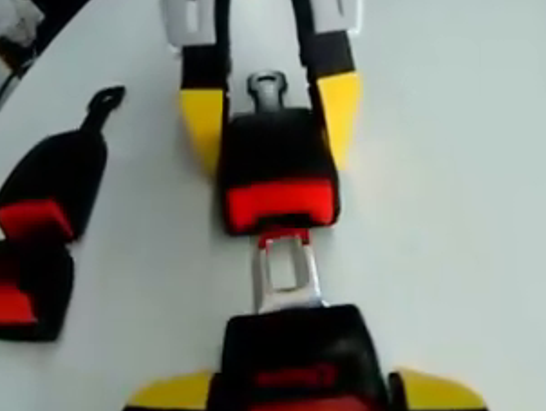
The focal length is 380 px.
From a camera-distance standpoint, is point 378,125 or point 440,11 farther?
point 440,11

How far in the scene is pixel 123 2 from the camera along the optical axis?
1.604 feet

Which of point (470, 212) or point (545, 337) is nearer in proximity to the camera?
point (545, 337)

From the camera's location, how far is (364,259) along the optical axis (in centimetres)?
16.0

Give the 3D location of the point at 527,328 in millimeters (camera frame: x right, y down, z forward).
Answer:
(106, 52, 128)

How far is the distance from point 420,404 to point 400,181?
130 mm

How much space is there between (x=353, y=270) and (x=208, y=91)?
0.341 feet

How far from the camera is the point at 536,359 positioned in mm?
118

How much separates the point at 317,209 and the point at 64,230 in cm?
11.9

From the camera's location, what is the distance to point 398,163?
7.88 inches

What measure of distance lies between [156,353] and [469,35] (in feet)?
1.321

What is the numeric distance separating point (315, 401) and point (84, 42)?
44.6 cm

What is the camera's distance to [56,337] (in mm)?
139

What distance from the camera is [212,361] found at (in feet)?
0.435

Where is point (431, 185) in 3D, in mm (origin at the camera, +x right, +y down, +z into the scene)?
(83, -11, 188)

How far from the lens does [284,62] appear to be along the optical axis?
0.290 m

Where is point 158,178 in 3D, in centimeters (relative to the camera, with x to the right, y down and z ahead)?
(-6.3, -1.5, 20.3)

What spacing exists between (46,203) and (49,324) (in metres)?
0.057

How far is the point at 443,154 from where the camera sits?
20.4 centimetres

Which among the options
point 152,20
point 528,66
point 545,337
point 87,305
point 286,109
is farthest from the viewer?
point 152,20

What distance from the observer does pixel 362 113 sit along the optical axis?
23.5 centimetres

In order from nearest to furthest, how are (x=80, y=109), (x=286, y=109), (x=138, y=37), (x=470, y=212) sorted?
(x=470, y=212) < (x=286, y=109) < (x=80, y=109) < (x=138, y=37)

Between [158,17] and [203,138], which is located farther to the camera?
[158,17]
